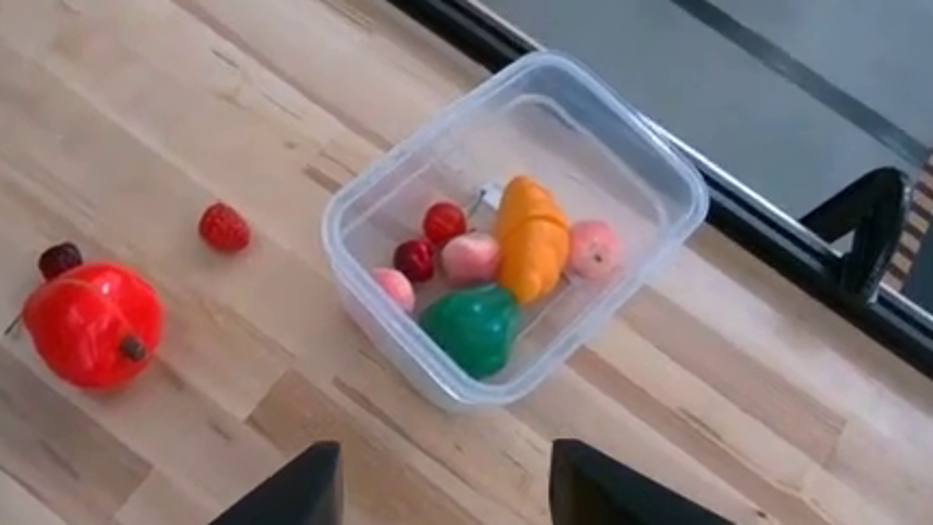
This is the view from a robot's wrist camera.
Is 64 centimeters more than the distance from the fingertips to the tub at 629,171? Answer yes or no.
Yes.

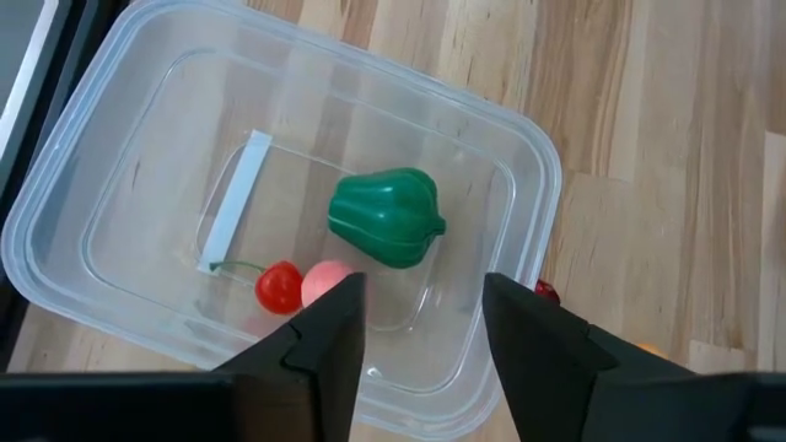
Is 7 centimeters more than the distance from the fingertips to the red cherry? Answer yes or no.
No.

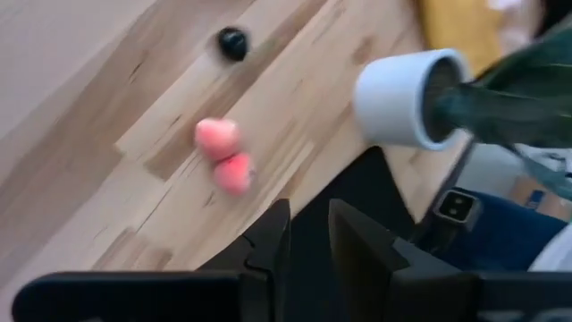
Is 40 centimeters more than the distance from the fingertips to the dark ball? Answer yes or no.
Yes.

